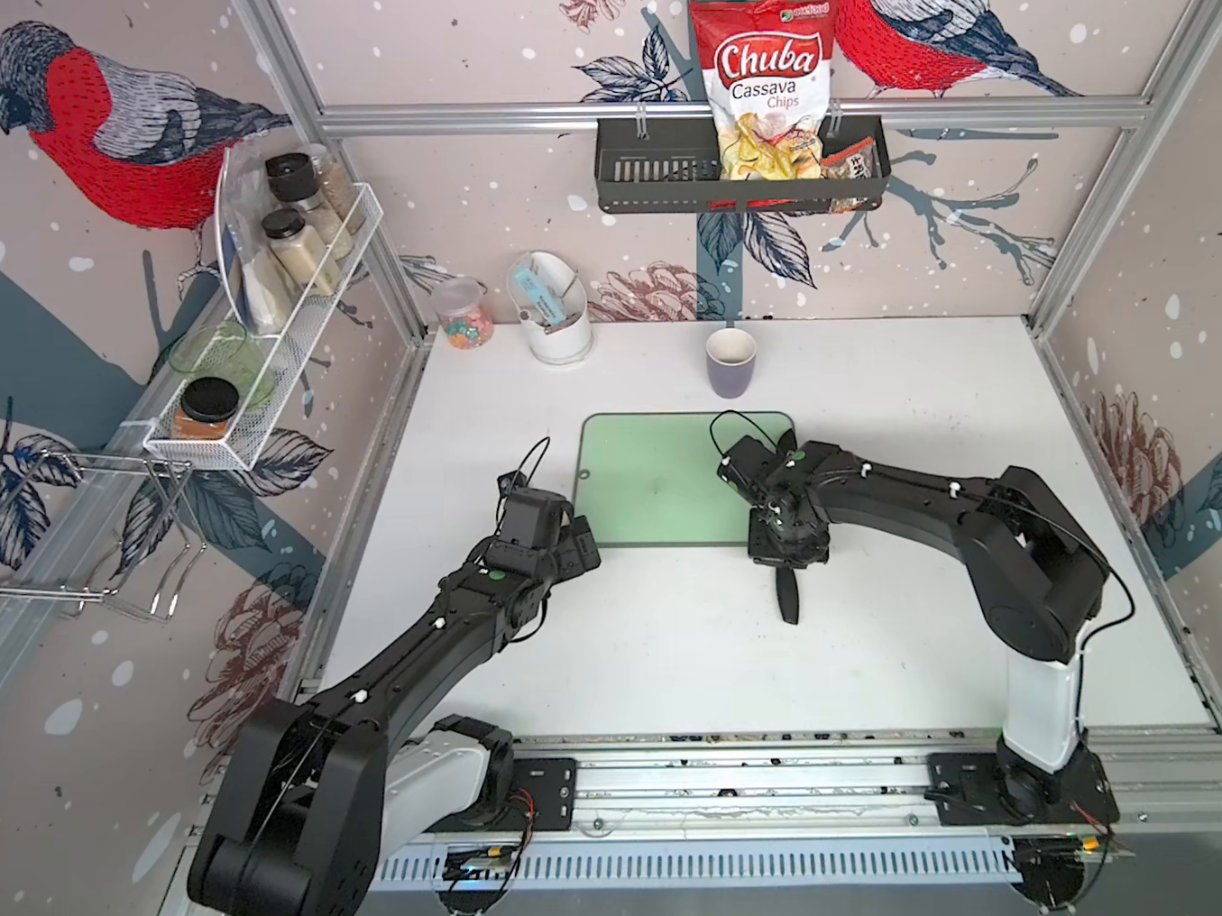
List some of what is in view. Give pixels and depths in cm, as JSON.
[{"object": "small dark snack packet", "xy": [862, 160], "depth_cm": 87.6}, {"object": "glass jar with candies", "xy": [464, 308], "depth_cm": 114.8}, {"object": "teal packet in holder", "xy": [547, 304], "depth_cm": 106.1}]
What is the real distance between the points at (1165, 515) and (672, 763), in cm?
77.7
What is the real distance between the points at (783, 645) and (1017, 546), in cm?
44.3
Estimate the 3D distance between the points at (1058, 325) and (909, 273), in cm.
30.4
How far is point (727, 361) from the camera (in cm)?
104.1
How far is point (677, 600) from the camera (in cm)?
91.4
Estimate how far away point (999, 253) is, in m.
1.189
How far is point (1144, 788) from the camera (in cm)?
75.7
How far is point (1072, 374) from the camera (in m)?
1.176
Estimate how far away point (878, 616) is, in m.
0.874
